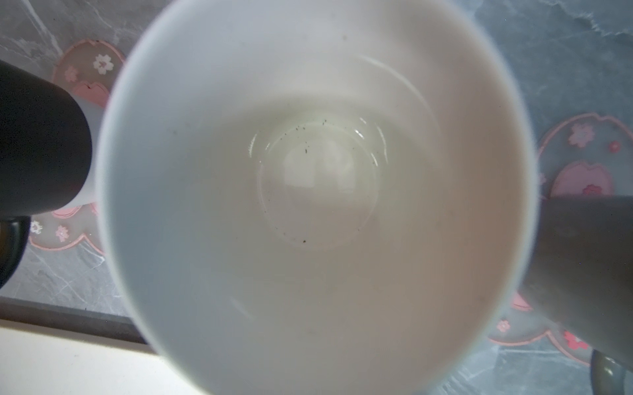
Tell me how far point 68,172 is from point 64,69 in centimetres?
10.4

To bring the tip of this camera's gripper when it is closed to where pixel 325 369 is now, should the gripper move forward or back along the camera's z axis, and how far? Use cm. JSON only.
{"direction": "back", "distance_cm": 2.9}

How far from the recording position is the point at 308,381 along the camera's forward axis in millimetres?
62

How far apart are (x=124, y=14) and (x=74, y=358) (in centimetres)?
25.1

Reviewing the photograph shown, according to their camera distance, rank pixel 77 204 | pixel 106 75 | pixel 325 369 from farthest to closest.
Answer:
pixel 106 75, pixel 77 204, pixel 325 369

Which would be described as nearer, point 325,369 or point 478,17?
point 325,369

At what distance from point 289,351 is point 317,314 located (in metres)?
0.02

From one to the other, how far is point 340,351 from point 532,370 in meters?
0.18

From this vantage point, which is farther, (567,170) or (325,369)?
(567,170)

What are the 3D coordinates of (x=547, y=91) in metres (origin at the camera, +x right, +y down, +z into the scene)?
(0.157, -0.062, 0.146)

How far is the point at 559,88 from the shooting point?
14.5cm

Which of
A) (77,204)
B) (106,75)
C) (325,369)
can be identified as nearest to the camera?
(325,369)

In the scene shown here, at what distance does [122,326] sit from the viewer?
0.17 m

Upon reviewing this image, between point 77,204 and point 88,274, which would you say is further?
point 88,274

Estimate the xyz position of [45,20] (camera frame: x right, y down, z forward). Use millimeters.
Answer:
(-201, -123, 169)

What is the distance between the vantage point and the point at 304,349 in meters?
0.07

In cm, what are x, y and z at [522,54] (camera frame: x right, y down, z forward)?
(14.1, -8.5, 14.6)

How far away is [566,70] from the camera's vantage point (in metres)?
0.14

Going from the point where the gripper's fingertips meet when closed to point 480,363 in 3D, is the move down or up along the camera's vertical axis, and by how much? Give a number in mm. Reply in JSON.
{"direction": "down", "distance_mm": 63}

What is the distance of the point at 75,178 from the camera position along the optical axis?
128mm

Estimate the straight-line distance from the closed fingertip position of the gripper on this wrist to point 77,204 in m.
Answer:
0.17

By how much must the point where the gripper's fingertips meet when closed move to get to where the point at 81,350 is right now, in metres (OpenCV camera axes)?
(-0.177, 0.067, 0.079)

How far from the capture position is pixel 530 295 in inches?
5.86

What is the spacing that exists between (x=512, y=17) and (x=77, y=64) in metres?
0.31

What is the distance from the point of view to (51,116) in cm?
11.3

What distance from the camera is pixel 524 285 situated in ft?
0.49
